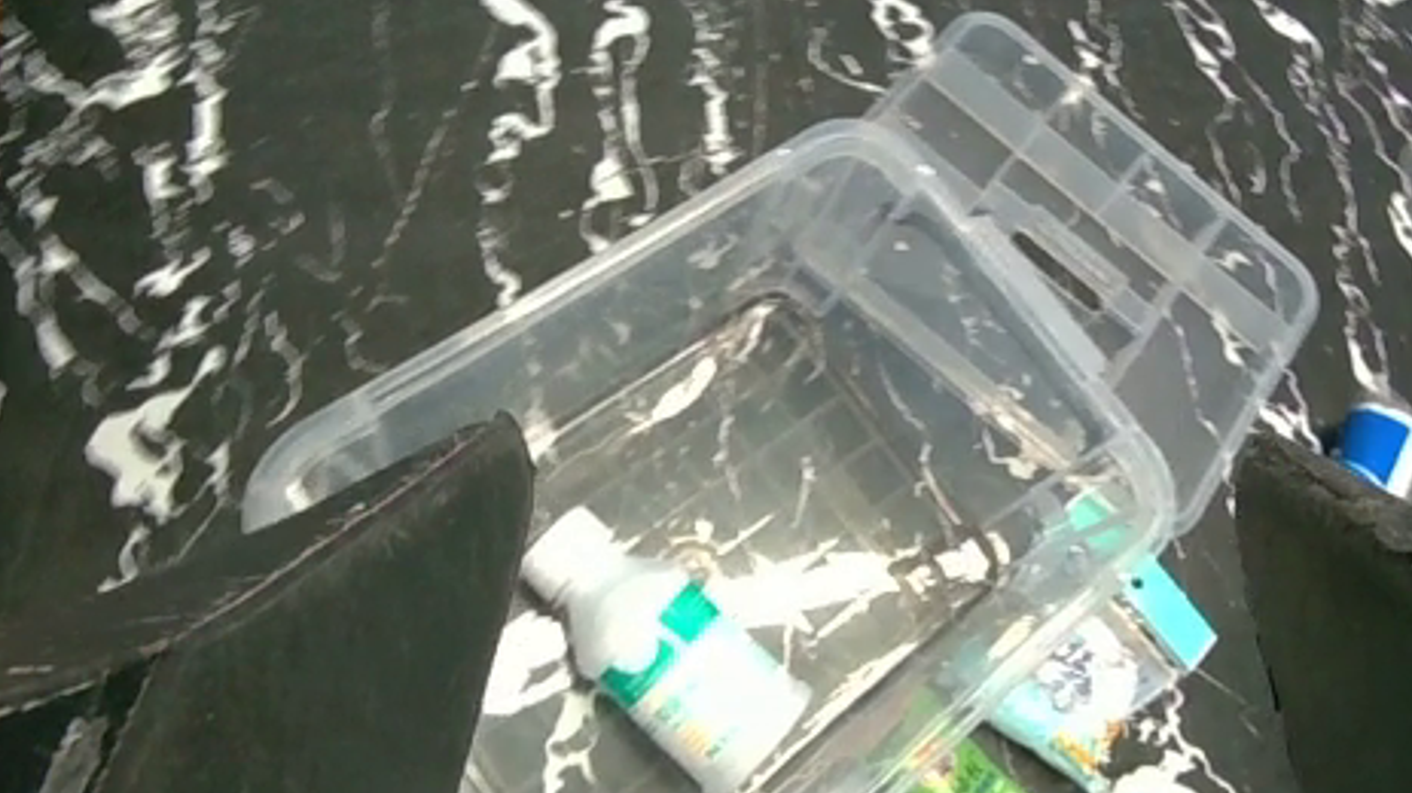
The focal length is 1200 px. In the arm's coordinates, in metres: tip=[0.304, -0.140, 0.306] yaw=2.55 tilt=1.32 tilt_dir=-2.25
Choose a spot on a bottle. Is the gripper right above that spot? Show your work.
Bottle: at (712, 696)
Where the gripper would land: (619, 692)
Gap right in the picture ≈ 0.027 m
Gap up in the picture ≈ -0.001 m
Picture right, in the arm's axes = (cos(yaw), sin(yaw)) = (cos(2.55), sin(2.55)) = (-0.830, 0.558)
Picture up, in the arm's axes = (-sin(yaw), cos(yaw)) = (-0.558, -0.830)
Move = gap right × picture right + gap up × picture up = 0.027 × (-0.830, 0.558) + (-0.001) × (-0.558, -0.830) = (-0.022, 0.016) m
New position = tip + move = (0.304, -0.140) + (-0.022, 0.016) = (0.282, -0.124) m
Distance to move = √((-0.022)² + 0.016²) = 0.027 m
Lined up (within 0.02 m)? 0.027 ≥ 0.02, so no
